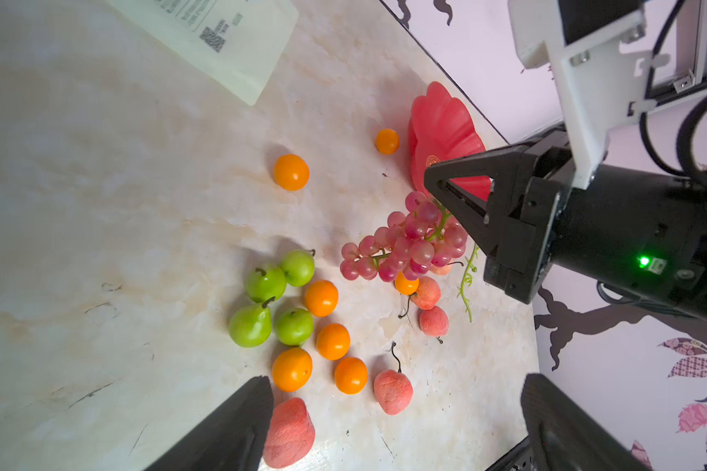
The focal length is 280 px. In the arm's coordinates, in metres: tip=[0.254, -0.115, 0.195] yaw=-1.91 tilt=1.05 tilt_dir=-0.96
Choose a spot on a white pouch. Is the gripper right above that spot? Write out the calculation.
White pouch: at (230, 36)
Going straight down, the gripper lands at: (224, 360)
Error right in the image ≈ -0.044 m (measured in the arm's xy plane; from this camera angle, the point appears right of the landing spot)
Error up in the image ≈ 0.257 m
Image right, in the arm's axes = (cos(yaw), sin(yaw)) = (cos(-1.91), sin(-1.91)) = (-0.333, -0.943)
Image up, in the arm's axes = (-sin(yaw), cos(yaw)) = (0.943, -0.333)
Move = error right · image right + error up · image up = -0.044 · (-0.333, -0.943) + 0.257 · (0.943, -0.333) = (0.257, -0.044) m
Goal = tip + move = (0.254, -0.115) + (0.257, -0.044) = (0.511, -0.159) m
Length of the move = √(0.257² + (-0.044)²) = 0.261 m
Lined up (within 0.02 m)? 0.261 ≥ 0.02, so no
